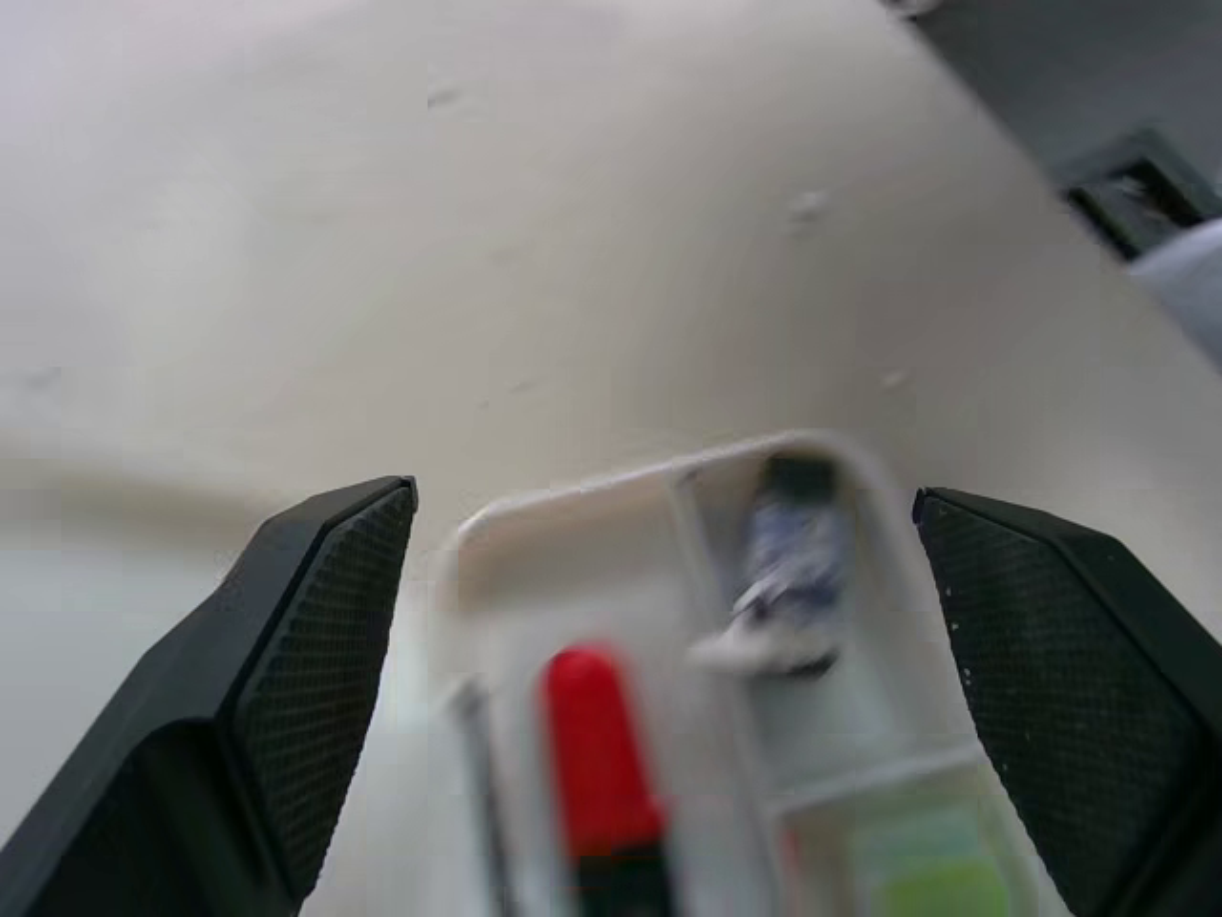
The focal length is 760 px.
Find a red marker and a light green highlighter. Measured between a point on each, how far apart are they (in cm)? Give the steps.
Red marker: pixel (613, 816), depth ~ 14.1 cm
Light green highlighter: pixel (927, 864), depth ~ 13.5 cm
Difference across the image ~ 5.7 cm
Depth difference = 14.1 - 13.5 = 0.6 cm
Distance = sqrt(difference across the image**2 + depth difference**2) = sqrt(5.7**2 + 0.6**2) = 5.7 cm
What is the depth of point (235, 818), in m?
0.060
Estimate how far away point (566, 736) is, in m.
0.146
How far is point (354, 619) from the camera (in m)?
0.079
